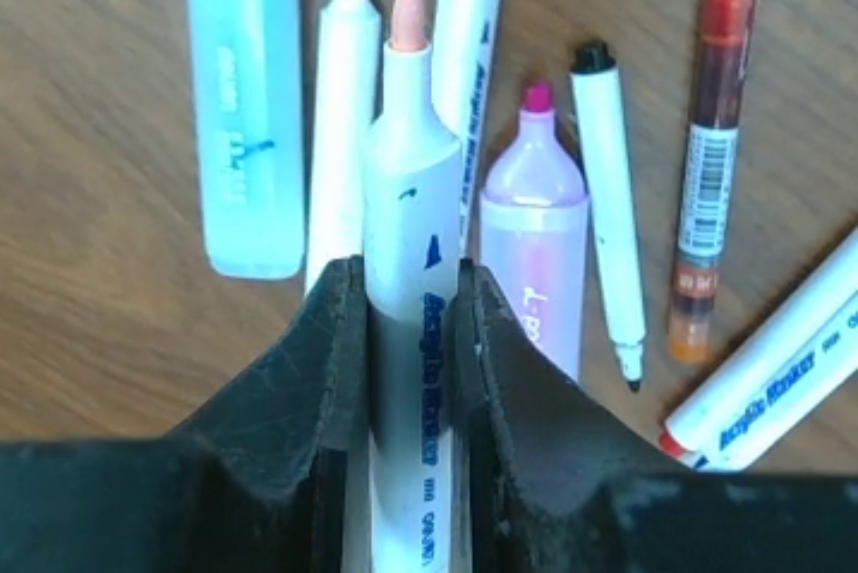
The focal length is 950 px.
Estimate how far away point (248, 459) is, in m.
0.073
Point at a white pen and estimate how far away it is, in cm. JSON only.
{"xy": [411, 147], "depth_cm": 11.2}
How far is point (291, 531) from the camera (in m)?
0.053
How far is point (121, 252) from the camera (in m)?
0.235
